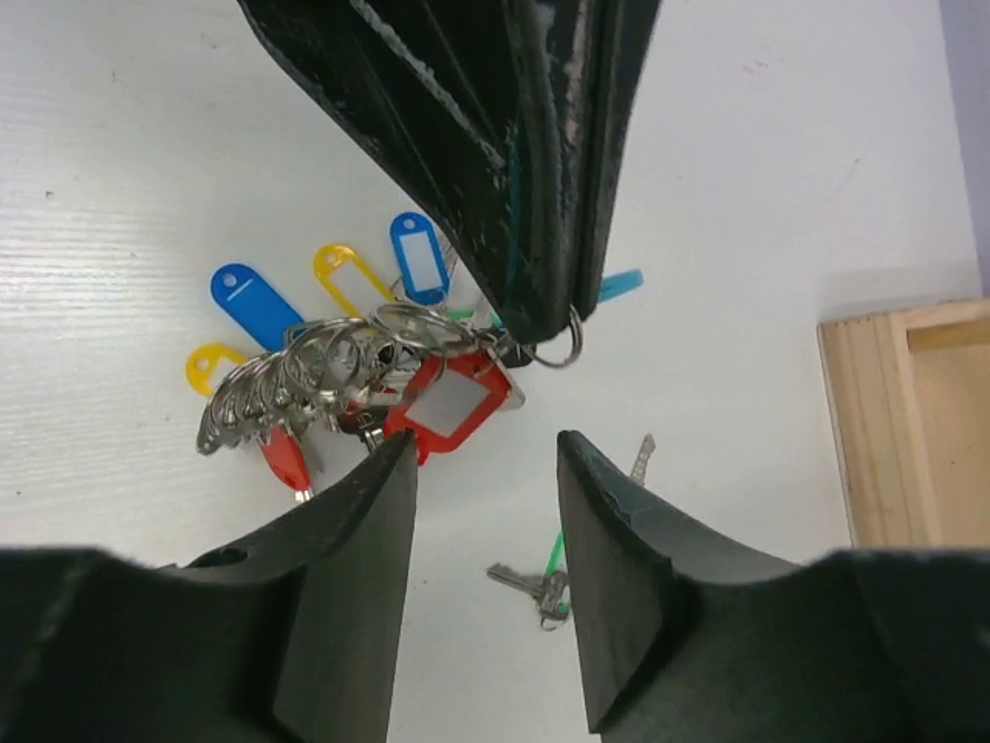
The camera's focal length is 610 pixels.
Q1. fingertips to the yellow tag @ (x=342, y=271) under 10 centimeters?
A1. nope

